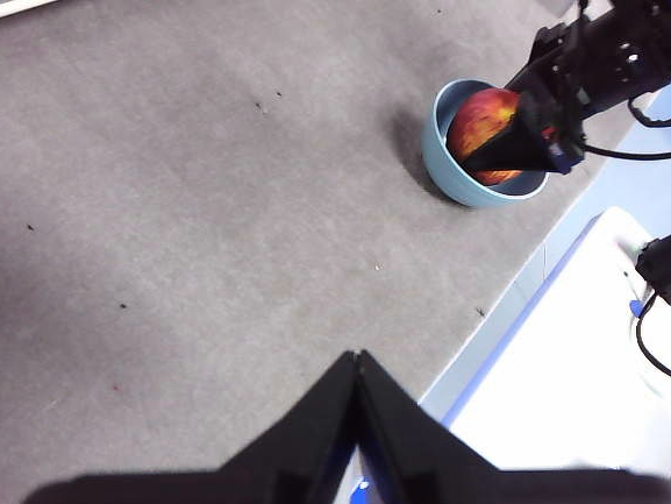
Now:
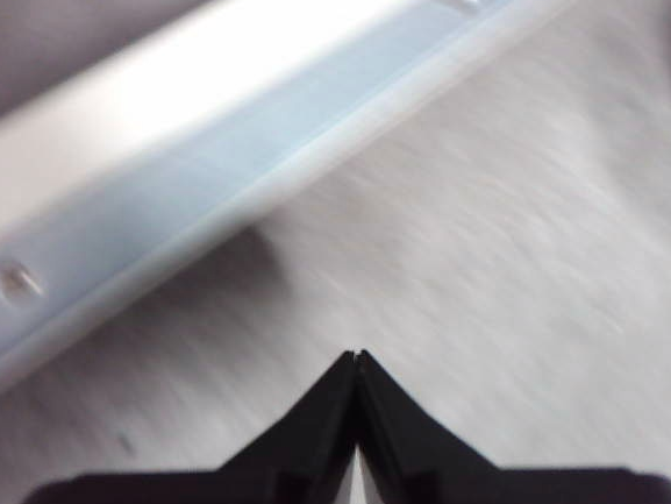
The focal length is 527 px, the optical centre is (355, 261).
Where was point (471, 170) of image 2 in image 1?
[286, 195]
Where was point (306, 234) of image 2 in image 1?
[202, 221]
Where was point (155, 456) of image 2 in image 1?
[131, 314]
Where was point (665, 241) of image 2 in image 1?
[406, 229]
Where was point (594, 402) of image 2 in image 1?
[374, 307]
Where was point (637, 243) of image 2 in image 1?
[388, 230]
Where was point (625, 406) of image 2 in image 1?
[394, 311]
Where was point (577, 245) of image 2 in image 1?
[351, 229]
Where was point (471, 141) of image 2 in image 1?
[285, 182]
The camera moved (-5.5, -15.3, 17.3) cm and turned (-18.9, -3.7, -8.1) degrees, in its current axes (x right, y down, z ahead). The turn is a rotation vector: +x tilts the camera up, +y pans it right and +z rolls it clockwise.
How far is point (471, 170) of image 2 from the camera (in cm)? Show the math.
Match in image 1: (286, 195)
Lens distortion: small
With the camera's turn undone = (286, 195) rotated by (18.9, 3.7, 8.1) degrees = (339, -3)
Shift in y = -3 − 170 = -173 px
Pixels from centre = -3 − 261 = -264 px
Depth = (focal length × move down − pixels from centre × move ahead) / shift = (527 × (-15.3) − (-264) × 17.3) / (-173) = (-8063.1 − (-4567.2)) / (-173) = -3495.9 / (-173) = 20.2 cm
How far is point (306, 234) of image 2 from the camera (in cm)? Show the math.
Match in image 1: (202, 221)
Lens distortion: small
With the camera's turn undone = (202, 221) rotated by (18.9, 3.7, 8.1) degrees = (247, 16)
Shift in y = 16 − 234 = -218 px
Pixels from centre = 16 − 261 = -245 px
Depth = (focal length × move down − pixels from centre × move ahead) / shift = (527 × (-15.3) − (-245) × 17.3) / (-218) = (-8063.1 − (-4238.5)) / (-218) = -3824.6 / (-218) = 17.5 cm
